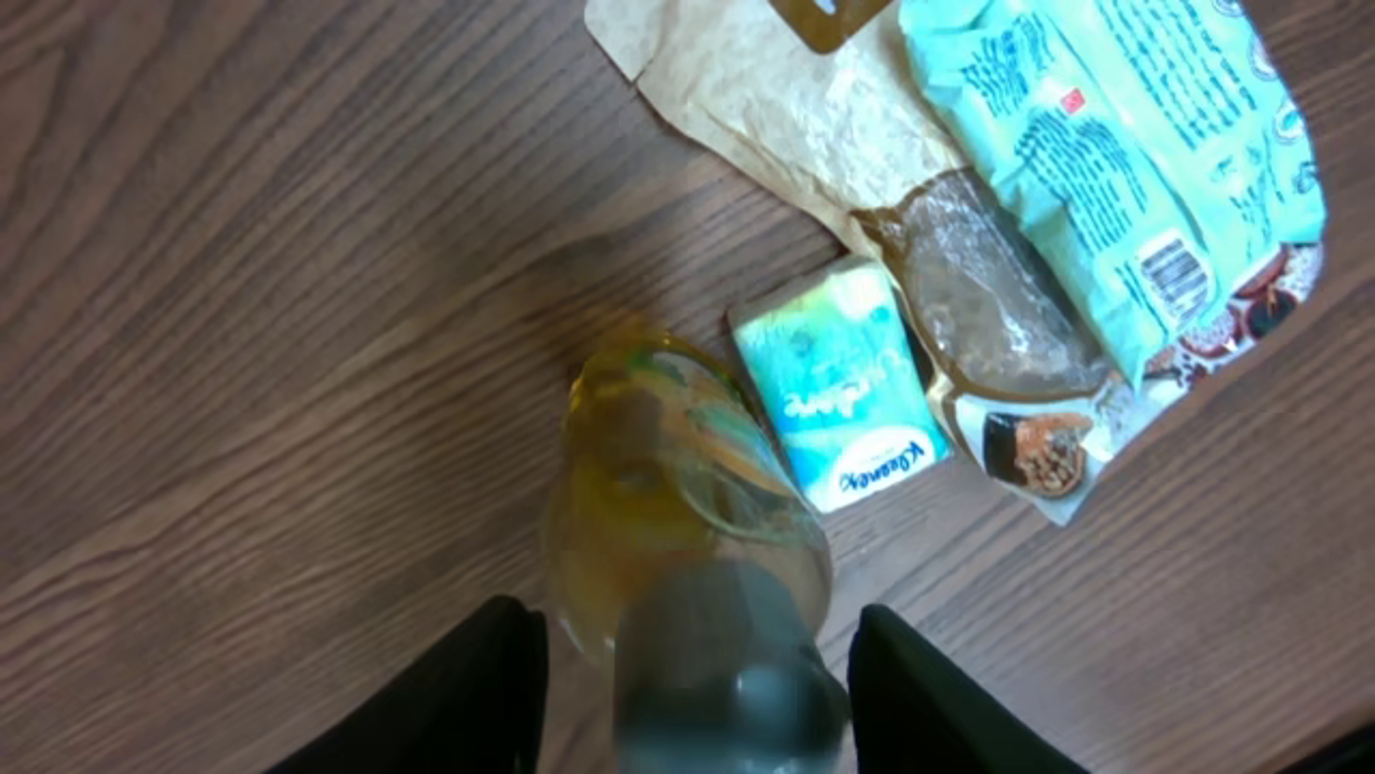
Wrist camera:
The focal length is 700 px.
Prompt: Does the small teal pack @ (823,347) measure less than 3 centimeters from side to side? True or false?
Response: false

Prompt: The small teal pack @ (823,347): how long? Tell me briefly.
Response: It comes to about 8 centimeters.

Prompt: What depth does the camera see the small teal pack @ (823,347) at? Tell me briefly.
Response: It's about 22 centimeters away.

